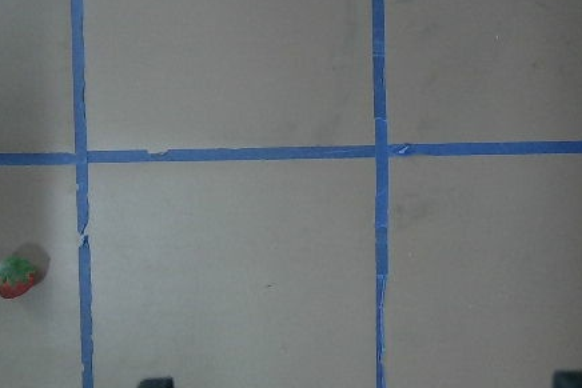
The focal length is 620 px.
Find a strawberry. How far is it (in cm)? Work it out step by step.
Position in the image: (15, 274)
Endpoints: (3, 262), (25, 290)
Apparent size = √((25 - 3)² + (290 - 262)²) = 36 px
Real size ≈ 2.8 cm
Distance = focal length · real size / apparent size = 620 · 2.8 / 36 = 48.2 cm
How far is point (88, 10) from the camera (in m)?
0.50
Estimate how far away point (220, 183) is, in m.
0.51
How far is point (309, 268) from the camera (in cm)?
50.7
